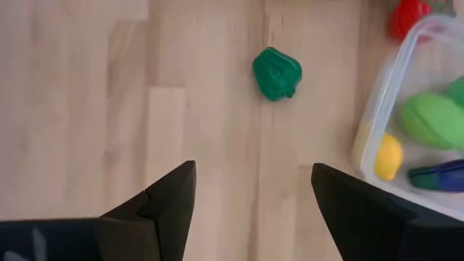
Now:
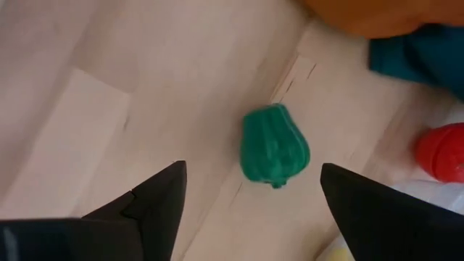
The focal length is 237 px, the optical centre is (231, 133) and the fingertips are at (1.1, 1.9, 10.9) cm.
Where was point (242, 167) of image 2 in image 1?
[264, 93]
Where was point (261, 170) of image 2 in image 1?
[274, 88]
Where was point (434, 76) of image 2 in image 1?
out of view
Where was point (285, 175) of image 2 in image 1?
[290, 84]
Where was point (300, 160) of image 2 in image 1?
[295, 72]
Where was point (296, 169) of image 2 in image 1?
[296, 77]
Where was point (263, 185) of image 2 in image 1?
[283, 99]
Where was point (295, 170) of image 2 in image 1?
[295, 78]
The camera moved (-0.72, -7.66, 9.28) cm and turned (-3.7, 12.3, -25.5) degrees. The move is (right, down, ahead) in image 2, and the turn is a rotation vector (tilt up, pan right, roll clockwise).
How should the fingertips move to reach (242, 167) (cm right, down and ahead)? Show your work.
Same point in image 1: (264, 93)
Lens distortion: small
Without the rotation = (264, 93) rotated by (3.7, -12.3, 25.5) degrees = (232, 85)
Shift in y = 85 - 167 = -82 px
Pixels from centre = 85 - 133 = -48 px
Depth = (focal length * move down - pixels from centre * move ahead) / shift = (237 * (-7.66) - (-48) * 9.28) / (-82) = (-1815.42 - (-445.44)) / (-82) = -1369.98 / (-82) = 16.7 cm
Right of the camera = (x - centre x) * depth / focal length = (242 - 231) * 16.7 / 237 = 0.8 cm
Down from the camera = (y - centre y) * depth / focal length = (167 - 133) * 16.7 / 237 = 2.4 cm
From the fingertips = (right, down, depth) - fingertips = (0.8, 2.4, 16.7) - (1.1, 1.9, 10.9) = (-0.3, 0.5, 5.8) cm
Between the fingers? no
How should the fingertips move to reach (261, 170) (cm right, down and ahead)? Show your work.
Same point in image 1: (274, 88)
Lens distortion: small
Without the rotation = (274, 88) rotated by (3.7, -12.3, 25.5) degrees = (243, 85)
Shift in y = 85 - 170 = -85 px
Pixels from centre = 85 - 133 = -48 px
Depth = (focal length * move down - pixels from centre * move ahead) / shift = (237 * (-7.66) - (-48) * 9.28) / (-85) = (-1815.42 - (-445.44)) / (-85) = -1369.98 / (-85) = 16.1 cm
Right of the camera = (x - centre x) * depth / focal length = (261 - 231) * 16.1 / 237 = 2.0 cm
Down from the camera = (y - centre y) * depth / focal length = (170 - 133) * 16.1 / 237 = 2.5 cm
From the fingertips = (right, down, depth) - fingertips = (2.0, 2.5, 16.1) - (1.1, 1.9, 10.9) = (0.9, 0.6, 5.2) cm
Between the fingers? no
